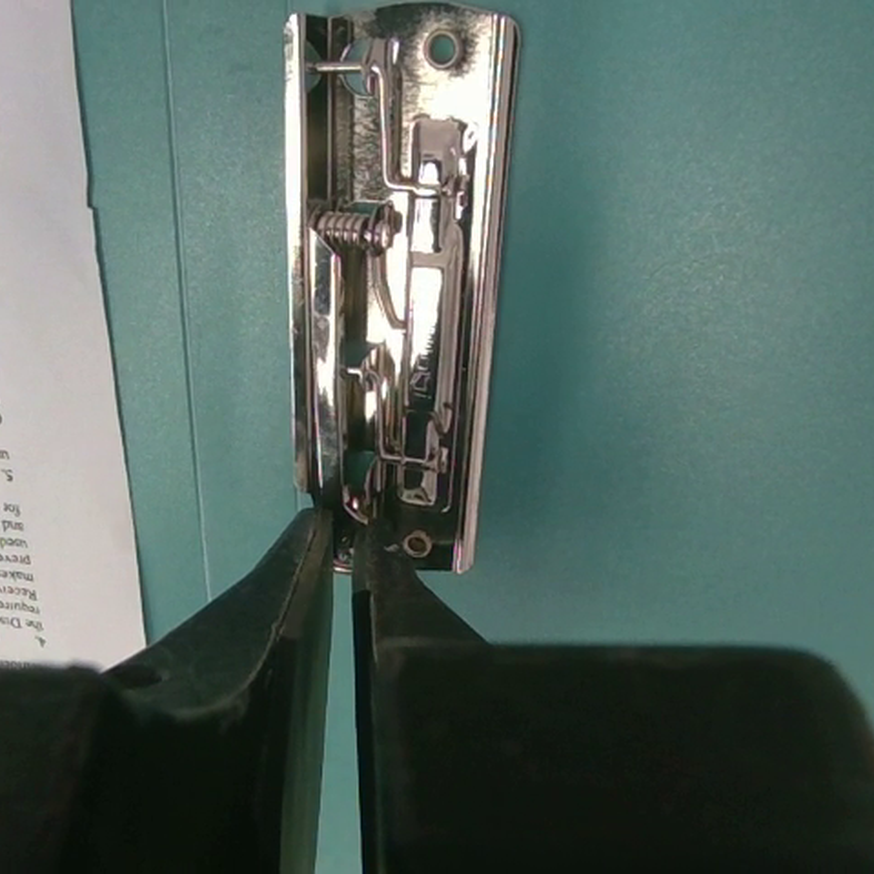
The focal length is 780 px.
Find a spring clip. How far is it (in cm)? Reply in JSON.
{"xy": [397, 272], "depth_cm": 12.8}
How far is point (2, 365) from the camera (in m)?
0.149
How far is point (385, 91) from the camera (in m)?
0.117
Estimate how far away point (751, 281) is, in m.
0.119
